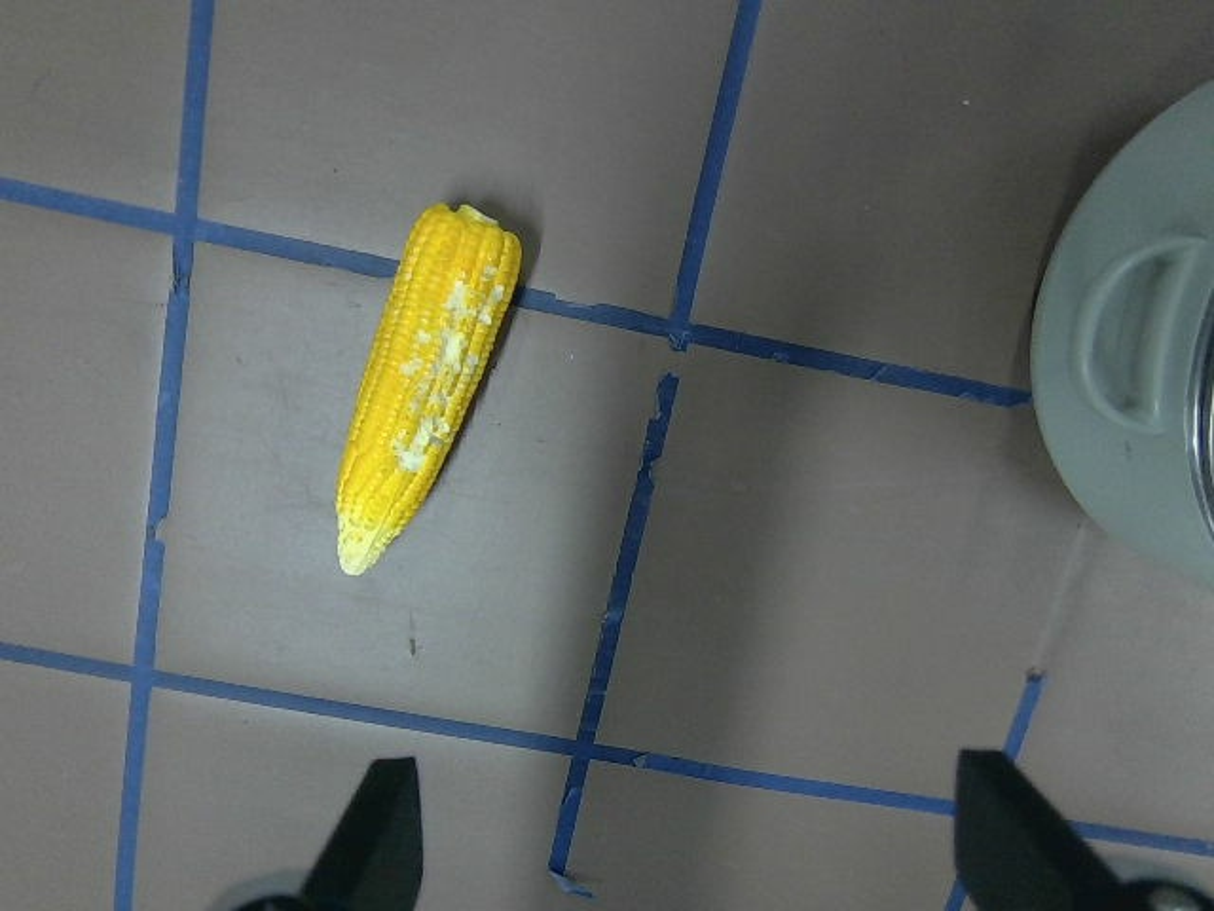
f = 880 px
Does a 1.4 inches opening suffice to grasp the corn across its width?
no
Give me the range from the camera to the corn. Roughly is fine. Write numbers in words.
fifteen inches
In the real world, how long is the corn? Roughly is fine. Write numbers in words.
seven inches
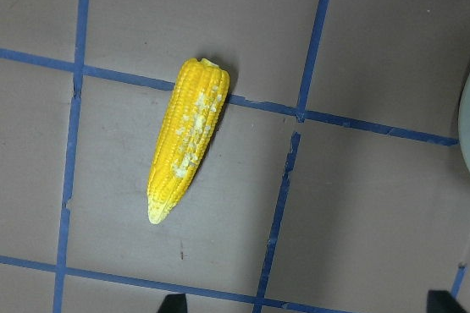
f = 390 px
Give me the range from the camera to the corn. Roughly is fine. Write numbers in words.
fifteen inches
